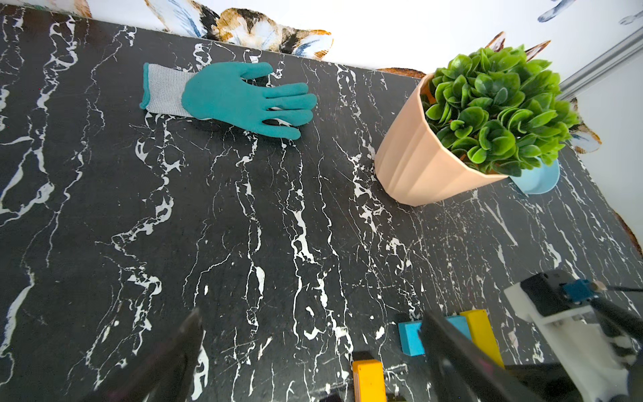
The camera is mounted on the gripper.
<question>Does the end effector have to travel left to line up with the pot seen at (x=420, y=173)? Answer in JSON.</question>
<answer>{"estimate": false}</answer>
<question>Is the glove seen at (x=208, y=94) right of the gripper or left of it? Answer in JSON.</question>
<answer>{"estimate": "left"}</answer>
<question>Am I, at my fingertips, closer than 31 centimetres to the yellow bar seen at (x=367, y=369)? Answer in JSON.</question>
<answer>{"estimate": true}</answer>
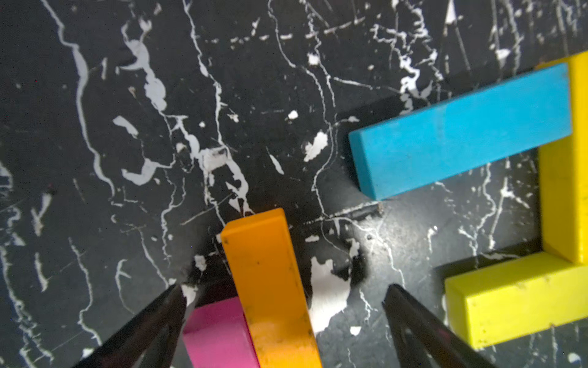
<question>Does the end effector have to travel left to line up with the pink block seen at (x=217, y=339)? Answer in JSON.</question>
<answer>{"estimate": true}</answer>
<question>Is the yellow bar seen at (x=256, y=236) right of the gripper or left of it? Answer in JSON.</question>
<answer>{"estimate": "left"}</answer>
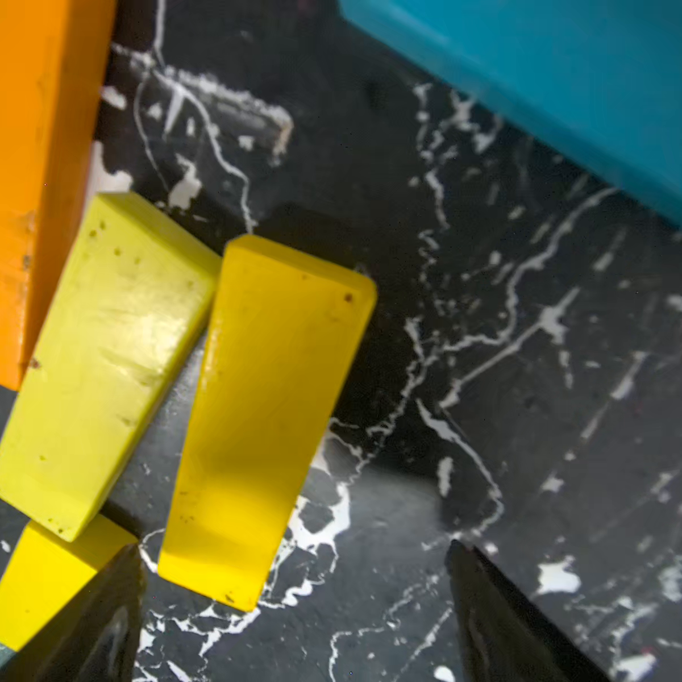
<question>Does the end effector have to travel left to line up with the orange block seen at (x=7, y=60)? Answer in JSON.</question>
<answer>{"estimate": true}</answer>
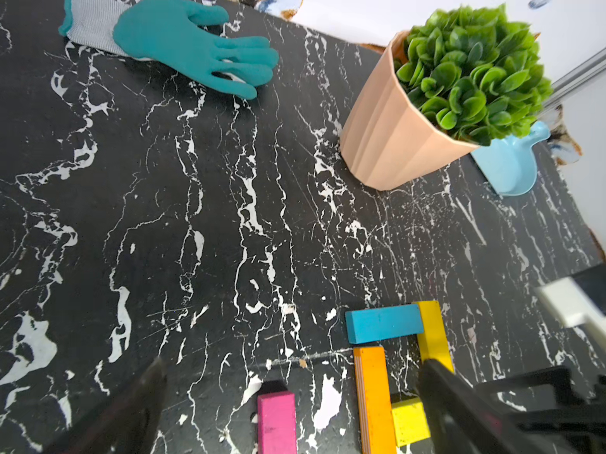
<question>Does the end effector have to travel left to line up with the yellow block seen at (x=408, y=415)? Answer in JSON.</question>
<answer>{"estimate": false}</answer>
